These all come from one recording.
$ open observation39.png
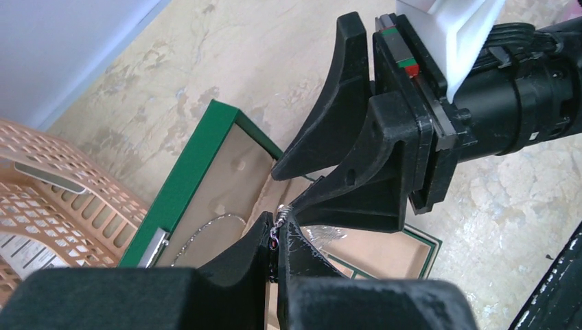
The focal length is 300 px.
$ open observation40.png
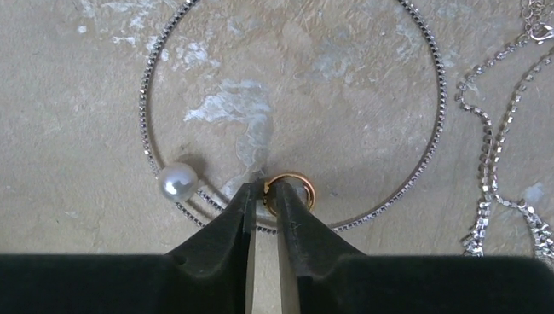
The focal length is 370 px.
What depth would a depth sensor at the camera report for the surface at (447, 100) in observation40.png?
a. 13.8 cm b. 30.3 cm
a. 13.8 cm
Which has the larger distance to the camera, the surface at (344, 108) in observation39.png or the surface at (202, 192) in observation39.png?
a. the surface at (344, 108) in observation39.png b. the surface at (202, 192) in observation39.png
b. the surface at (202, 192) in observation39.png
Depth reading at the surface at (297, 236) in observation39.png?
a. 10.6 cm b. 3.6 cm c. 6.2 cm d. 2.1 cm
a. 10.6 cm
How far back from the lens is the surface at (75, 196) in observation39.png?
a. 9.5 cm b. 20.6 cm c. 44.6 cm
c. 44.6 cm
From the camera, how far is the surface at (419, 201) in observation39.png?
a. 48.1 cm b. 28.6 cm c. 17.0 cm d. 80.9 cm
c. 17.0 cm
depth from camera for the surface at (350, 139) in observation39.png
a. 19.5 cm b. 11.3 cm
a. 19.5 cm
